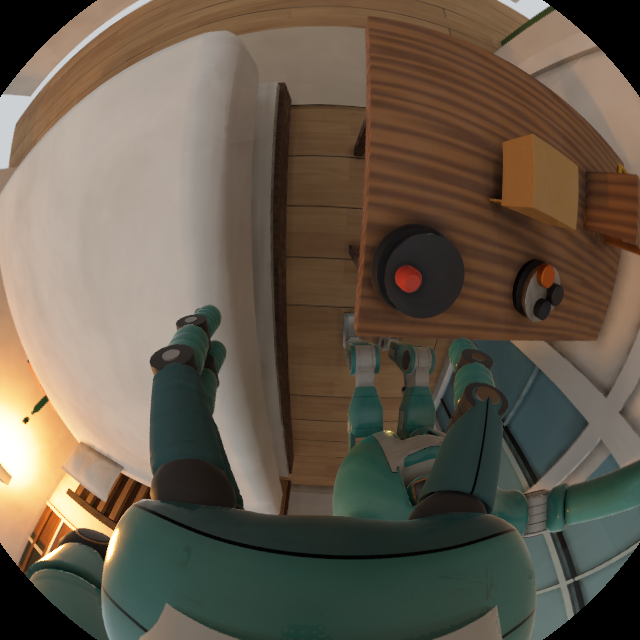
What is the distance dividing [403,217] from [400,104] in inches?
6.08

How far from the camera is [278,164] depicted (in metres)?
0.706

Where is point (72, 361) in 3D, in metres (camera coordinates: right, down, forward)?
(-1.050, 0.176, 0.587)

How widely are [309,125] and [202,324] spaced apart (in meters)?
1.119

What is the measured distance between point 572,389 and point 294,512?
7.510 ft

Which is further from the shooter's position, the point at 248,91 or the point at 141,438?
the point at 141,438

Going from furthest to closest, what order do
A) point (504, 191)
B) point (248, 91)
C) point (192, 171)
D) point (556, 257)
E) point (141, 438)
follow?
point (141, 438)
point (248, 91)
point (192, 171)
point (556, 257)
point (504, 191)

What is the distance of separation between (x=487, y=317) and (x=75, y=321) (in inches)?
44.46

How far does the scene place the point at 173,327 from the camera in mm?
483

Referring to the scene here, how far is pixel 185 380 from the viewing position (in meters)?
0.060

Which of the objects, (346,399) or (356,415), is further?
(346,399)

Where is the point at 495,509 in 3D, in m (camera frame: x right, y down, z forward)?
(0.320, 0.345, 0.240)

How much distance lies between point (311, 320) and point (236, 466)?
0.773 meters

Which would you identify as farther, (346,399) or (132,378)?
(346,399)

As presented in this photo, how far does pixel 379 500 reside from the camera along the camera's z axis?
325 millimetres

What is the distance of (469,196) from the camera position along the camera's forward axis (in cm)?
23.4

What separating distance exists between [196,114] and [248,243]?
36.6 cm

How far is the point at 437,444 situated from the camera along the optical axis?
409mm

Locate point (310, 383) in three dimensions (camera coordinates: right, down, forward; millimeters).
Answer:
(-57, 381, 1375)

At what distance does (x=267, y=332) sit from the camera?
944 mm

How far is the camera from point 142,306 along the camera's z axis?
464 millimetres

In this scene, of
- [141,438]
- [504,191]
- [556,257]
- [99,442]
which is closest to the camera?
[504,191]

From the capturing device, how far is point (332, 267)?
1.082m
